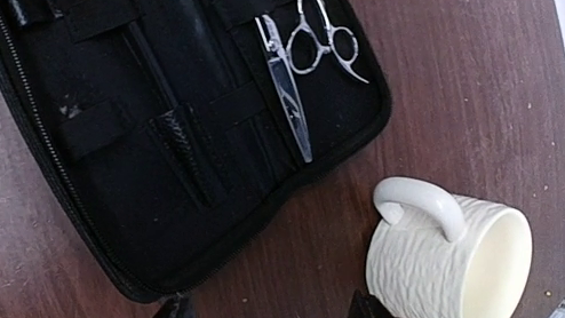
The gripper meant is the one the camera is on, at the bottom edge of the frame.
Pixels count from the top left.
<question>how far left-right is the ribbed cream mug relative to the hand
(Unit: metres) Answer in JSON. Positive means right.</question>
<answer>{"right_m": 0.104}</answer>
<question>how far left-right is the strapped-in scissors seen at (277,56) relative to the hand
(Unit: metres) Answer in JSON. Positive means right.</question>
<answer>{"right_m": 0.004}</answer>
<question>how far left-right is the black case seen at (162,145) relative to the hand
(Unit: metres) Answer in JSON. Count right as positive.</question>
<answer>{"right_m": -0.053}</answer>
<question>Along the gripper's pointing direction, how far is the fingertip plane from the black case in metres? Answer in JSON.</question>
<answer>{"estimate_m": 0.101}</answer>
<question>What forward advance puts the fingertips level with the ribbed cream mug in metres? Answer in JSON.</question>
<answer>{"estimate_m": 0.084}</answer>
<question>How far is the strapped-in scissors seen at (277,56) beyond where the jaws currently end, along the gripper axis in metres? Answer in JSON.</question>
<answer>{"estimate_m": 0.152}</answer>
